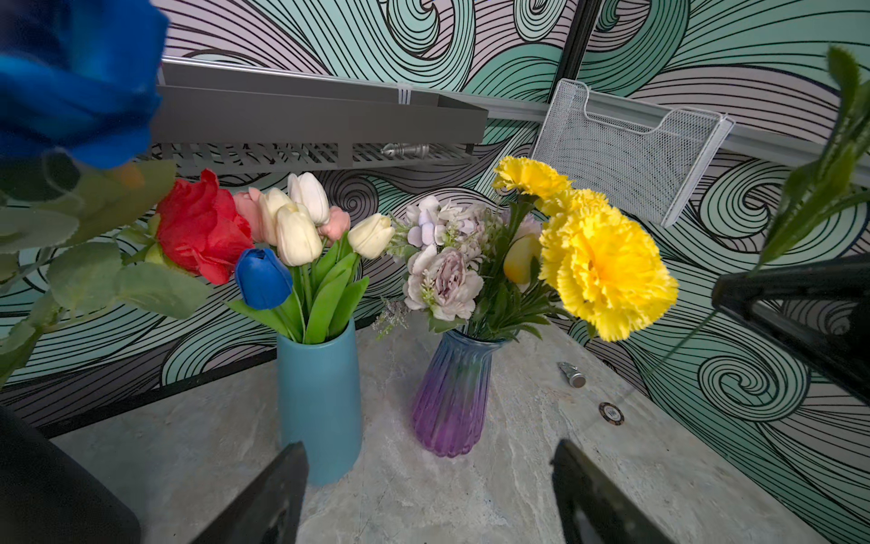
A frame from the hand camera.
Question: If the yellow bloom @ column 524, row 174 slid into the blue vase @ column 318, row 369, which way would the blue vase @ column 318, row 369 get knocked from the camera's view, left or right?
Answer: Left.

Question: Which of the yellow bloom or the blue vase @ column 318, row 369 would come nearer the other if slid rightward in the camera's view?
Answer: The blue vase.

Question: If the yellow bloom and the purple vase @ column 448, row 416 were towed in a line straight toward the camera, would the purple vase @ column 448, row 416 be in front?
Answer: No.

